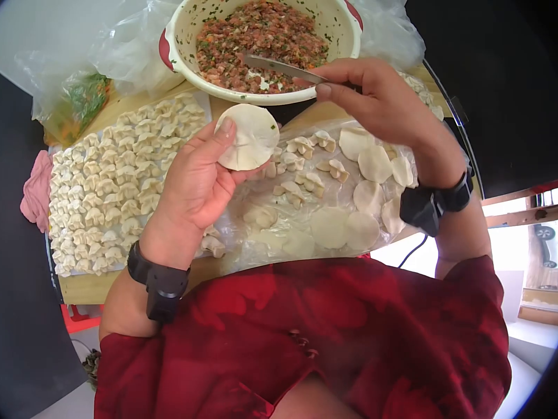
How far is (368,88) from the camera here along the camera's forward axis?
0.15 meters

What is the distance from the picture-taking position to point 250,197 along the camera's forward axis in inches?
13.52

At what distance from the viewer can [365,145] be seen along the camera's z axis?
1.165 ft

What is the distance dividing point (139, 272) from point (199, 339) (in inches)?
3.63

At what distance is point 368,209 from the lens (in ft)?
1.14

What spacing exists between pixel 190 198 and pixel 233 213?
5.94 inches

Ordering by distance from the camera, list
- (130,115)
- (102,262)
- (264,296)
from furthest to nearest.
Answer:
1. (130,115)
2. (102,262)
3. (264,296)

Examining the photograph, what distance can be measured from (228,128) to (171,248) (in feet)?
0.44

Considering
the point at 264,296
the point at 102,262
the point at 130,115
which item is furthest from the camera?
the point at 130,115

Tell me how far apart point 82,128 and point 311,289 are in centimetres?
59.0

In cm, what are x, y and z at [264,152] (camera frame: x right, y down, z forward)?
(-1.5, -6.2, 22.8)

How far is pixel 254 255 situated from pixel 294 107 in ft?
0.86

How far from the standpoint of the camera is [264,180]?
0.35 metres

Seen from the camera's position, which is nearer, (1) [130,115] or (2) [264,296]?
(2) [264,296]

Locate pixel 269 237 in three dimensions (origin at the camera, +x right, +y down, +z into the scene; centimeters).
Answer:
(-1.4, 4.4, 33.8)

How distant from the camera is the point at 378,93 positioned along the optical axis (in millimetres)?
144

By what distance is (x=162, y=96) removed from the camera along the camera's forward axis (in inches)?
14.29

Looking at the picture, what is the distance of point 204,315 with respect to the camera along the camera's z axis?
0.20m

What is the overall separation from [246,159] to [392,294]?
21.4 cm

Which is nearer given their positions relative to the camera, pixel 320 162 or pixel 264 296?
pixel 264 296

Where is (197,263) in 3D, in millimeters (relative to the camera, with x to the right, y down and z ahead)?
(-134, 90, 330)

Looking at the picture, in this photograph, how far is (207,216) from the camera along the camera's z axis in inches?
8.29
